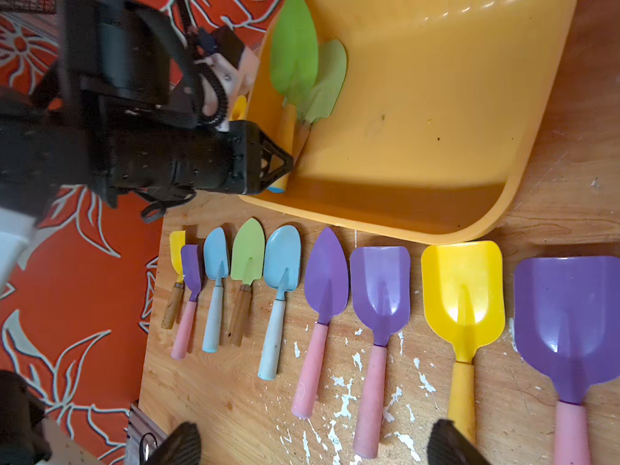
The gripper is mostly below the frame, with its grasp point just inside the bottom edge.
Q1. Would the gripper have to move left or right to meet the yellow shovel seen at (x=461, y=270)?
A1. Hmm, right.

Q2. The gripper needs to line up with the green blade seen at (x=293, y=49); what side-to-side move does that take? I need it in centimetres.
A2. 3.4 centimetres left or so.

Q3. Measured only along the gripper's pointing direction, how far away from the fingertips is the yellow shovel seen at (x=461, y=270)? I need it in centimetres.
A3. That'd be 18.6 centimetres.

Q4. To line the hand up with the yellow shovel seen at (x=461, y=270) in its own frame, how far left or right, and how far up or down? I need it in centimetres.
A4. Move 13.2 centimetres right and 4.1 centimetres down.

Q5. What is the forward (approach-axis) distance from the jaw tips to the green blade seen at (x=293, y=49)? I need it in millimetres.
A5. That'd be 421 millimetres.

